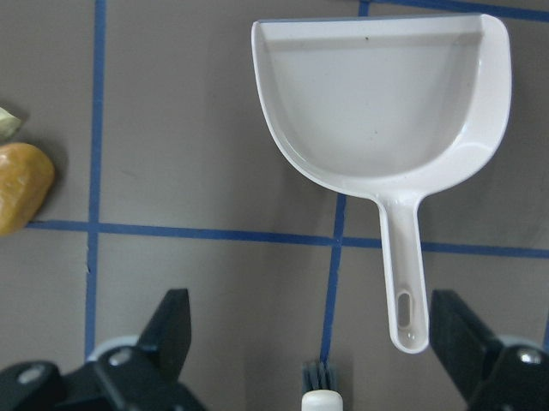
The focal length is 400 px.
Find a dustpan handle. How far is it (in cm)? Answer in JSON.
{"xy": [403, 261], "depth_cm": 33.7}
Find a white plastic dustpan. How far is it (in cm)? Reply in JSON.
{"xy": [386, 109], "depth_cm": 40.0}
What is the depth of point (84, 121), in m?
0.384
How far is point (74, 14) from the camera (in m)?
0.379
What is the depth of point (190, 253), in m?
0.395
